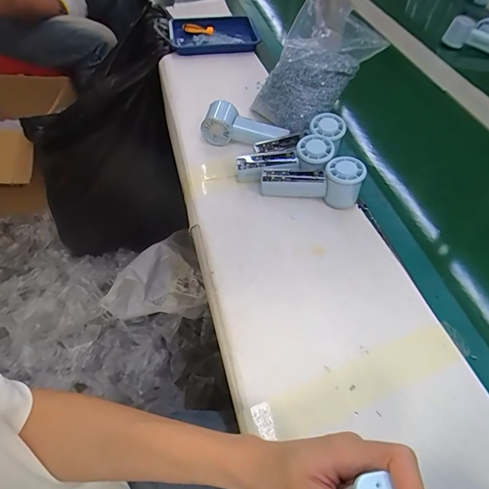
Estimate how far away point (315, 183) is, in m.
0.511
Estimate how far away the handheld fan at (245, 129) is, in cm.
61.9
